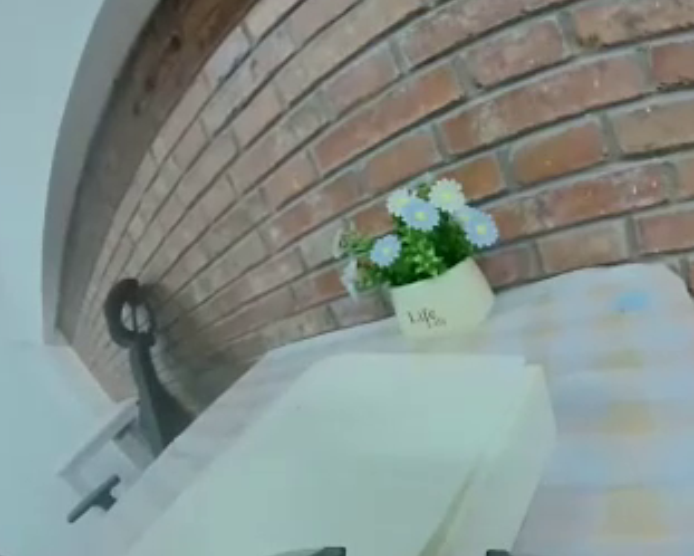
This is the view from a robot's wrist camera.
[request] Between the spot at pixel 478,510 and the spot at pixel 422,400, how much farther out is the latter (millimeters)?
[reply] The distance from the camera to the spot at pixel 422,400 exceeds that to the spot at pixel 478,510 by 83 mm.
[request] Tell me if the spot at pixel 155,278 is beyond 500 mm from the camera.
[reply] Yes.
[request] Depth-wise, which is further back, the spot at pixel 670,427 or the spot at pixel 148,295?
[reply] Between the spot at pixel 148,295 and the spot at pixel 670,427, the one that lies farther from the camera is the spot at pixel 148,295.
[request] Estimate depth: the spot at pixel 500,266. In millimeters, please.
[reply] The spot at pixel 500,266 sits 425 mm from the camera.
